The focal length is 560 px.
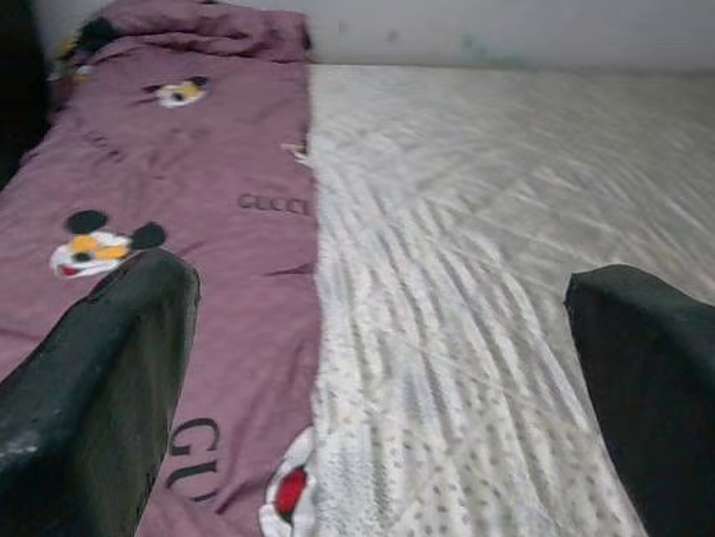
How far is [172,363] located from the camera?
8.7 centimetres

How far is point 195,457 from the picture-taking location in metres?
0.48

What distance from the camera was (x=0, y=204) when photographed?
0.77 metres

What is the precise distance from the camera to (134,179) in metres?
0.82

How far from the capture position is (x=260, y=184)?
81.9 cm

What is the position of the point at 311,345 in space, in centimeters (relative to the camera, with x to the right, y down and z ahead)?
(-4.8, 8.1, 59.3)

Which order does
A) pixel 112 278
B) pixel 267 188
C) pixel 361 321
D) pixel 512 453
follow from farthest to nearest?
pixel 267 188 → pixel 361 321 → pixel 512 453 → pixel 112 278

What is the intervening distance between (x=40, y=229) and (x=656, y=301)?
2.568ft

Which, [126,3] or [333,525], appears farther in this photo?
[126,3]

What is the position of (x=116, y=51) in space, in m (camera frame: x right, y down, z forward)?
(-0.508, -0.457, 1.162)

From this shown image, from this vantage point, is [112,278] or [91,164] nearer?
[112,278]

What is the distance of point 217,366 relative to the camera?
1.829 ft

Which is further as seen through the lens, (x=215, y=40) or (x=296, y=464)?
(x=215, y=40)

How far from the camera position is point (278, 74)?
114.6 centimetres

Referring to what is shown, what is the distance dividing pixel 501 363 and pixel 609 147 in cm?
64.5

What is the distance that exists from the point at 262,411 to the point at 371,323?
0.18 metres

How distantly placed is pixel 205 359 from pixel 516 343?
0.34 metres

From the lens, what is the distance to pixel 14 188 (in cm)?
79.4

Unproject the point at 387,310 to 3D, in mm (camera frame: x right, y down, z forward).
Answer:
(35, 50, 665)

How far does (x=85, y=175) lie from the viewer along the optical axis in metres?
0.81

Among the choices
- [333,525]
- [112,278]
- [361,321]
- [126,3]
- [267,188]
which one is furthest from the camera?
[126,3]

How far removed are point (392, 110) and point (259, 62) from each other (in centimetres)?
30.5

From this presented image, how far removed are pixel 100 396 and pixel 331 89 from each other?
120.6 centimetres
